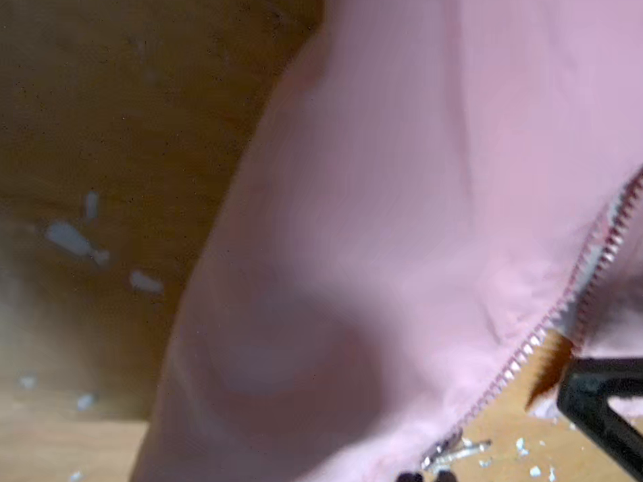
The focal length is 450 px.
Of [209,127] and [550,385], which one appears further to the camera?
[550,385]

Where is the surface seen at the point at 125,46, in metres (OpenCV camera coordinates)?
(-0.033, -0.032, 0.091)

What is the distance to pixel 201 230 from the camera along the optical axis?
0.355 ft

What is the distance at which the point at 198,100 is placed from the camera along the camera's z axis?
0.098m

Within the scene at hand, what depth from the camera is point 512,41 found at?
0.069m

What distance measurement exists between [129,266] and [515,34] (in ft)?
0.288

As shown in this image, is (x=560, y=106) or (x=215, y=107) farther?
(x=215, y=107)

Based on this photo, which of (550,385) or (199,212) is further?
(550,385)

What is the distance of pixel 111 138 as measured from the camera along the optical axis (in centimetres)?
9.6

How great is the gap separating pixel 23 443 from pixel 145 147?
0.068 m

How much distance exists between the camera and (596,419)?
121mm

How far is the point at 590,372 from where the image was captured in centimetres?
12.2

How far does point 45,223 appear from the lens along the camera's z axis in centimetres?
9.9

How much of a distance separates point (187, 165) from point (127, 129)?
12mm

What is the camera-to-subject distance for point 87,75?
0.091 metres

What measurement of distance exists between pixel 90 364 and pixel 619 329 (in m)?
0.166

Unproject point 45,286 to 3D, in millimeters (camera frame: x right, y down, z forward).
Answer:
(-52, 8, 104)
